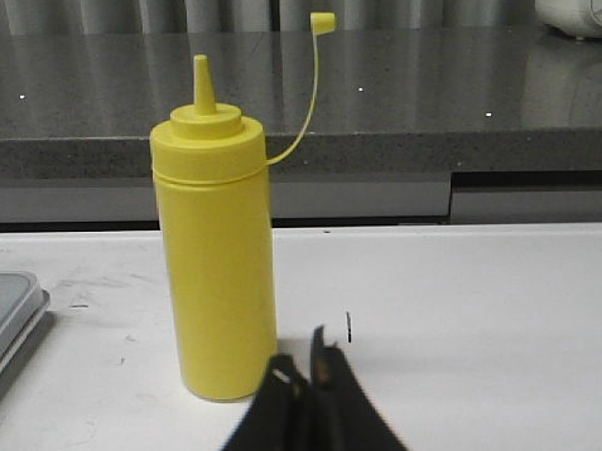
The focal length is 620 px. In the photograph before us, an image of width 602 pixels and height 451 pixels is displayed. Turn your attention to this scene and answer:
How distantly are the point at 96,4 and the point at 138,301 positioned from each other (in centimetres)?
80.6

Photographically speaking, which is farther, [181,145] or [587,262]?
[587,262]

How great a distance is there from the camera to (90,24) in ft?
3.662

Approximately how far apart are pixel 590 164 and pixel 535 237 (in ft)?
0.256

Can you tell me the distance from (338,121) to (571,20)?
515 millimetres

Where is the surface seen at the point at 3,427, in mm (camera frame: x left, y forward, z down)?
(173, 362, 118)

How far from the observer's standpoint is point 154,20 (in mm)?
1122

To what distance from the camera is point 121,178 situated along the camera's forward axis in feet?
1.910

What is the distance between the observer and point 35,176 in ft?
1.880

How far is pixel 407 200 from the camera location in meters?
0.593

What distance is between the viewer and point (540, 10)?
38.29 inches

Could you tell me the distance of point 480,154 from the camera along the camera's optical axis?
55.2 centimetres

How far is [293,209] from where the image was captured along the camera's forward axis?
1.969ft

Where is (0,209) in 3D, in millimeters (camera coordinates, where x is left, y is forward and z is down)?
(290, 602, -15)

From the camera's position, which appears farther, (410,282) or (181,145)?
(410,282)

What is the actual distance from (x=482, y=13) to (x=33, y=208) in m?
0.864

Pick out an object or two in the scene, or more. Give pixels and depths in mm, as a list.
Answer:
- bottle [212,262]: 333 mm

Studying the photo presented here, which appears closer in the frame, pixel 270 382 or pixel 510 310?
pixel 270 382
